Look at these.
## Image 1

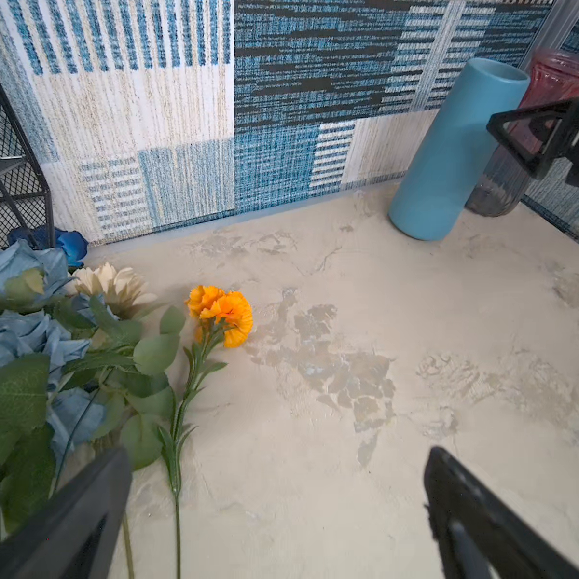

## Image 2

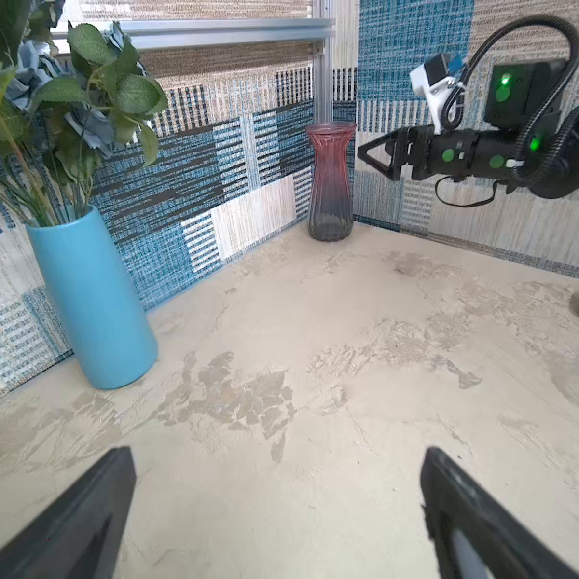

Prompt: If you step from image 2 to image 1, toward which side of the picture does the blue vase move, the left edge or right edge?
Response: right edge

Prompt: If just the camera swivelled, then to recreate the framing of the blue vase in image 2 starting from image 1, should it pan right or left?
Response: right

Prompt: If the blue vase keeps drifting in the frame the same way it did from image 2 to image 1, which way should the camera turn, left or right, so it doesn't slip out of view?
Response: right

